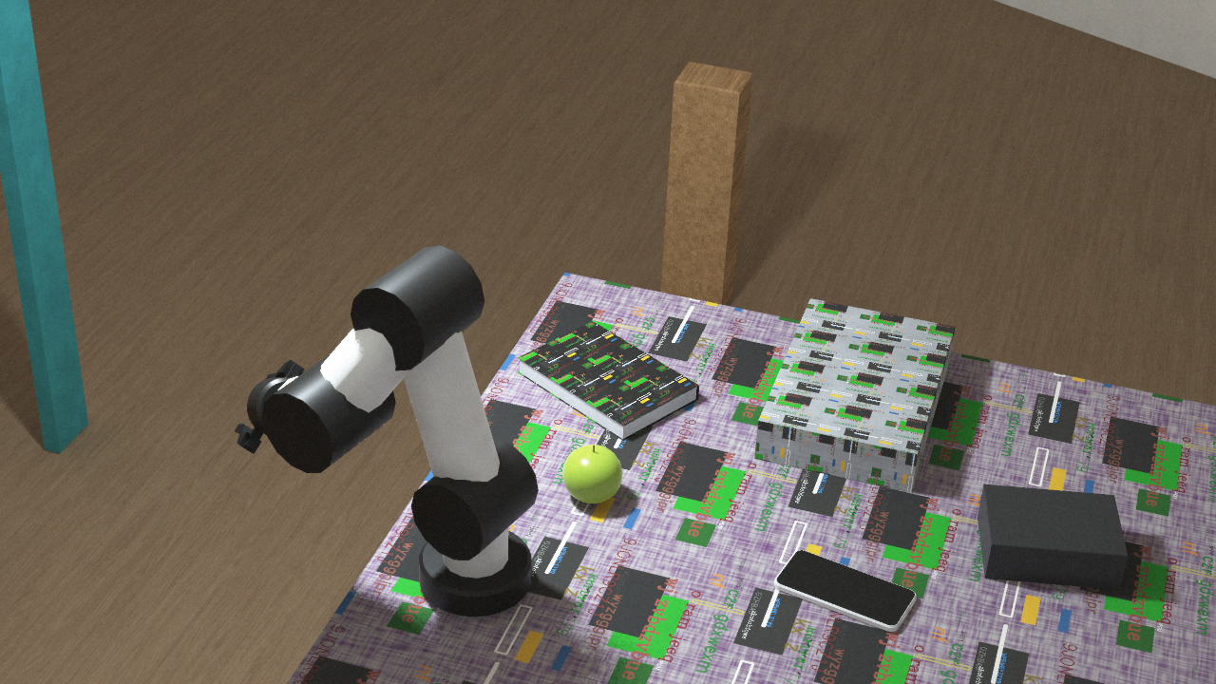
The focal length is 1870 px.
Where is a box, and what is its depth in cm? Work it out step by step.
Position in the image: (1051, 537)
Opposite edges: (979, 530), (1124, 543)
Size in pixels = √((1124 − 979)² + (543 − 530)²) = 146 px
Actual size ≈ 15.4 cm
Depth = focal length × actual size ÷ size in pixels = 1870 × 15.4 ÷ 146 = 197.2 cm
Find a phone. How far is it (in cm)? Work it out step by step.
Position in the image: (845, 590)
Opposite edges: (783, 566), (907, 613)
Size in pixels = √((907 − 783)² + (613 − 566)²) = 133 px
Actual size ≈ 14.2 cm
Depth = focal length × actual size ÷ size in pixels = 1870 × 14.2 ÷ 133 = 199.7 cm
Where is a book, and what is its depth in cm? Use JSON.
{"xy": [608, 380], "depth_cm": 228.6}
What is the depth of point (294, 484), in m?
3.161
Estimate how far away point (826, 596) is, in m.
1.992
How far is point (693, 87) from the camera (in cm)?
340.2
